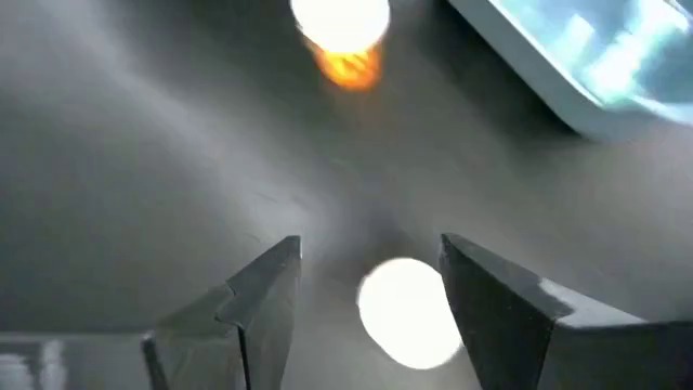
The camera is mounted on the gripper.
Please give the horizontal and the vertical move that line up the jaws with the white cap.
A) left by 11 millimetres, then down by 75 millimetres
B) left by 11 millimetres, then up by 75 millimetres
B) left by 11 millimetres, then up by 75 millimetres
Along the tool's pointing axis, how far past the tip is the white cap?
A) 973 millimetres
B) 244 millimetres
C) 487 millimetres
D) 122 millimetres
D) 122 millimetres
